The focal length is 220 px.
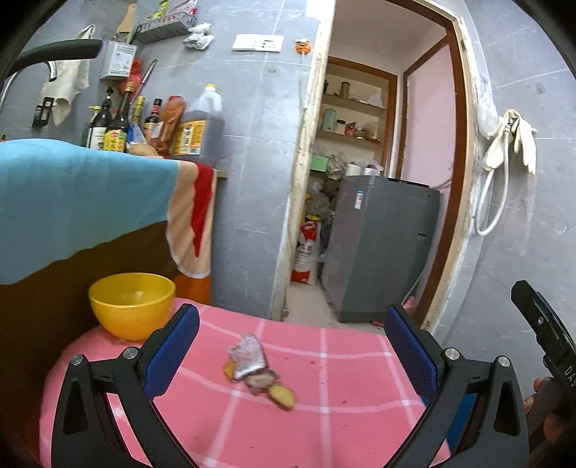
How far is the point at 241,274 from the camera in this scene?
72.7cm

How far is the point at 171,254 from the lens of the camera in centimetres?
41.4

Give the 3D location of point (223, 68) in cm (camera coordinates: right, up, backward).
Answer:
(-22.1, 58.3, -54.7)

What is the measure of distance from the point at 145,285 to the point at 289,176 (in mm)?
498

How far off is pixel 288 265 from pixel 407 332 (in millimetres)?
660

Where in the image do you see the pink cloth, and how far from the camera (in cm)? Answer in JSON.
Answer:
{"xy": [342, 389], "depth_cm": 23.1}

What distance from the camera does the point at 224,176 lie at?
2.038 feet

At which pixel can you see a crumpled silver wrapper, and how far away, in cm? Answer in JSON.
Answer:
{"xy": [247, 356], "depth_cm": 22.9}

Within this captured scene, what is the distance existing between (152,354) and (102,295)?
0.284 metres

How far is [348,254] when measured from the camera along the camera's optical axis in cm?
117.7

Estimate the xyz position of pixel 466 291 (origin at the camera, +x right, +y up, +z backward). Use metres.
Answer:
(0.784, -0.218, -0.725)

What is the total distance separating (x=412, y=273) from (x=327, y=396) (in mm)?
1115

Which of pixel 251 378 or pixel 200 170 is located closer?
pixel 251 378

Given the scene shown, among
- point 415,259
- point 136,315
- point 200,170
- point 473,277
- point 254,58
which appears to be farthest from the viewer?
point 415,259

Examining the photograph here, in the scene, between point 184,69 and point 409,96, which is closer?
point 184,69

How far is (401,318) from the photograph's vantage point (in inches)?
3.50

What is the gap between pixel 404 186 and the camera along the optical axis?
1002mm

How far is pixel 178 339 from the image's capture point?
0.265 feet

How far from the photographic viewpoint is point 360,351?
30.3 cm
